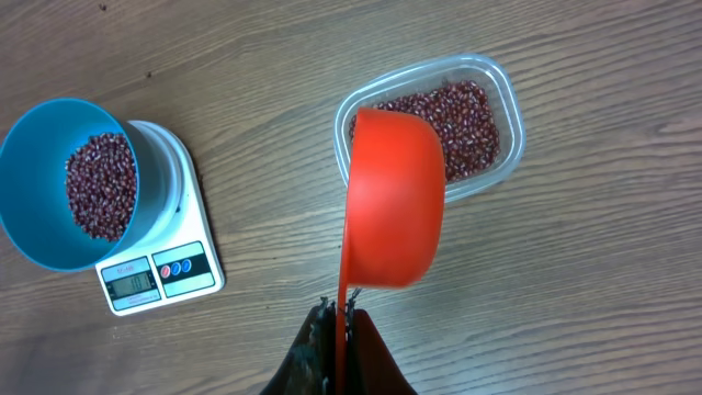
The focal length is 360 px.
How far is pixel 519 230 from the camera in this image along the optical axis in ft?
1.187

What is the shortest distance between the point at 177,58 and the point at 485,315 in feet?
1.515

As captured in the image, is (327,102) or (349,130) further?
(327,102)

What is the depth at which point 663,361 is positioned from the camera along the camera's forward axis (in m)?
0.338

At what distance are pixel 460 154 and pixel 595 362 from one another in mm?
246

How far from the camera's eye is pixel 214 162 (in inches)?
16.65

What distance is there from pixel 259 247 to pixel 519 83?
33.2 centimetres

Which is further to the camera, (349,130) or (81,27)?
(81,27)

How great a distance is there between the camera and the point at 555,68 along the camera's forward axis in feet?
1.171

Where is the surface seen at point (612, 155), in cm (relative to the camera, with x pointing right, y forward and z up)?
(26.0, 34.7, 4.0)

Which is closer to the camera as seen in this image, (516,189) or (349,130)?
(349,130)

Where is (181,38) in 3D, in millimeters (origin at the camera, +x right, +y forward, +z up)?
(-204, 432, 192)

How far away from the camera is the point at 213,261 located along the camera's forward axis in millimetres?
402

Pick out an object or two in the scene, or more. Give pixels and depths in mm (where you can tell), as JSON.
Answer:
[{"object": "red scoop", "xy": [394, 198]}, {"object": "scale", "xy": [159, 269], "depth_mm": 413}, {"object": "clear tub", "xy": [499, 144]}, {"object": "bowl", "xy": [33, 198], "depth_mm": 379}]

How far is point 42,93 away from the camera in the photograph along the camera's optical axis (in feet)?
1.540

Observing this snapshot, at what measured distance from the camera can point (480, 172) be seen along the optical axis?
0.334m

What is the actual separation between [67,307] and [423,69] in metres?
0.524

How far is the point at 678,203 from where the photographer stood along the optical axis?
0.337 m
